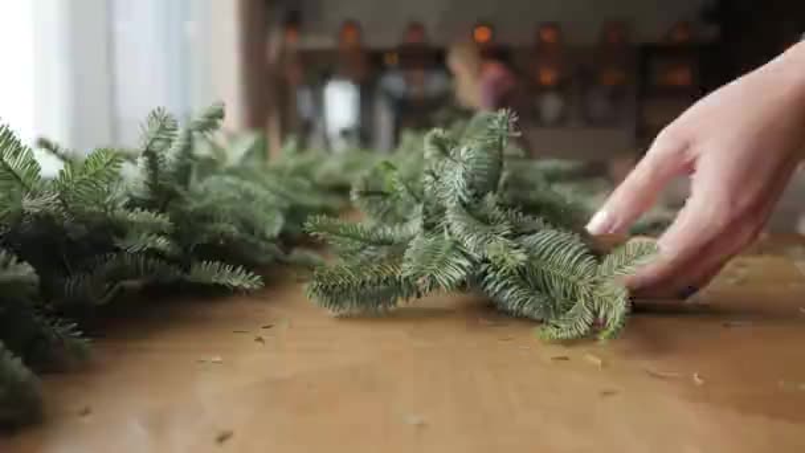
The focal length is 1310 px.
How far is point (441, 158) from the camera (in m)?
1.11
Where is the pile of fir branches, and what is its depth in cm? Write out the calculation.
Pixel: (477, 236)
Edge pixels: (310, 220), (649, 257)
Size in the image = √((649 − 310)² + (257 − 220)²) = 341 px
True size ≈ 27.2 cm
Depth = focal length × true size / size in the image = 1310 × 27.2 / 341 = 104.5 cm
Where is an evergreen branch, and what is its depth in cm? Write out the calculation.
Pixel: (360, 288)
Edge pixels: (307, 289), (416, 285)
Size in the image = √((416 − 307)² + (289 − 285)²) = 109 px
True size ≈ 8.4 cm
Depth = focal length × true size / size in the image = 1310 × 8.4 / 109 = 101.0 cm
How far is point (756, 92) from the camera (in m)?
1.01
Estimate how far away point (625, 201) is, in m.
1.09
